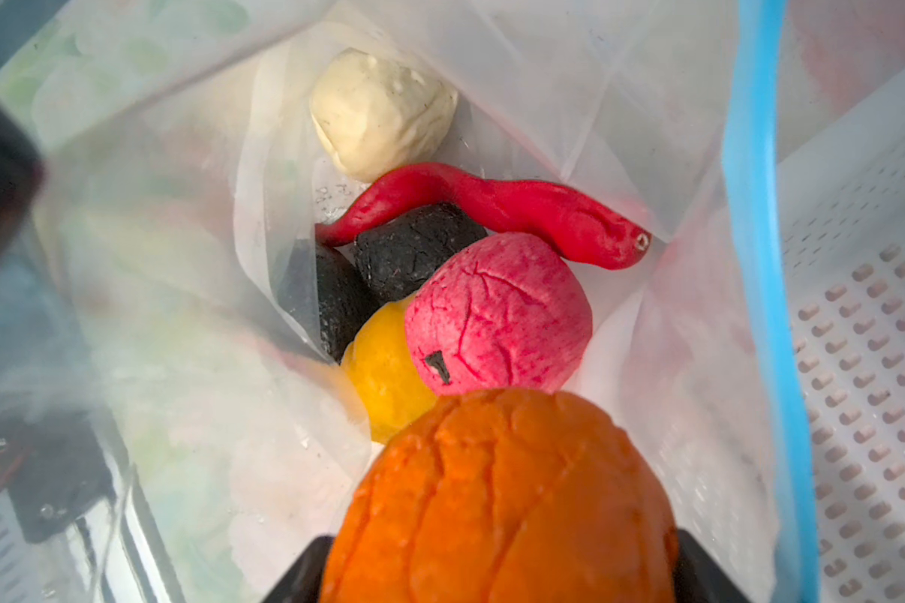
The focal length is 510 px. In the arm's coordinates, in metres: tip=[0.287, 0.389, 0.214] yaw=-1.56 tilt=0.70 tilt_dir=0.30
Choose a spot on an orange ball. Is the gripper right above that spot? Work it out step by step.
Orange ball: pixel (501, 540)
Going straight down, the gripper lands at: (487, 560)
Offset right in the image ≈ 0.009 m
Offset up in the image ≈ 0.010 m
Image right, in the arm's axes = (cos(yaw), sin(yaw)) = (cos(-1.56), sin(-1.56)) = (0.011, -1.000)
Image up, in the arm's axes = (-sin(yaw), cos(yaw)) = (1.000, 0.011)
Move = offset right × image right + offset up × image up = 0.009 × (0.011, -1.000) + 0.010 × (1.000, 0.011) = (0.010, -0.009) m
Target = tip + move = (0.287, 0.389) + (0.010, -0.009) = (0.297, 0.380) m
Length of the move = √(0.010² + (-0.009)²) = 0.013 m
Lined up (within 0.02 m)? 0.013 < 0.02, so yes
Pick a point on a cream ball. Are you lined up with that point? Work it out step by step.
Cream ball: pixel (380, 111)
Going straight down, the gripper lands at: (487, 560)
Offset right in the image ≈ -0.087 m
Offset up in the image ≈ 0.160 m
Image right, in the arm's axes = (cos(yaw), sin(yaw)) = (cos(-1.56), sin(-1.56)) = (0.011, -1.000)
Image up, in the arm's axes = (-sin(yaw), cos(yaw)) = (1.000, 0.011)
Move = offset right × image right + offset up × image up = -0.087 × (0.011, -1.000) + 0.160 × (1.000, 0.011) = (0.159, 0.089) m
Target = tip + move = (0.287, 0.389) + (0.159, 0.089) = (0.446, 0.478) m
Length of the move = √(0.159² + 0.089²) = 0.182 m
Lined up (within 0.02 m)? 0.182 ≥ 0.02, so no
